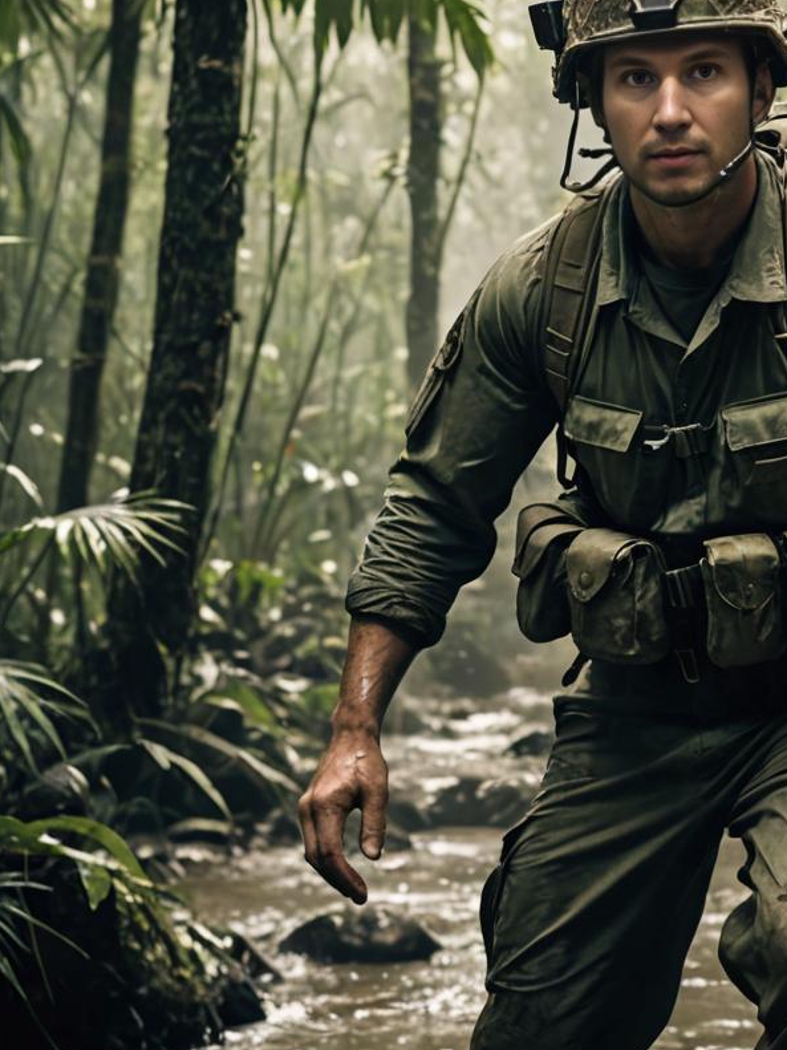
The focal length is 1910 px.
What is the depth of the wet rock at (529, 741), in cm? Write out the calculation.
Opposite edges: (509, 744), (551, 744)
Actual size ~ 19.9 cm
Size in the image = 551 - 509 = 42 px
Distance from the camera = focal length * actual size / size in the image = 1910 * 19.9 / 42 = 905.0 cm
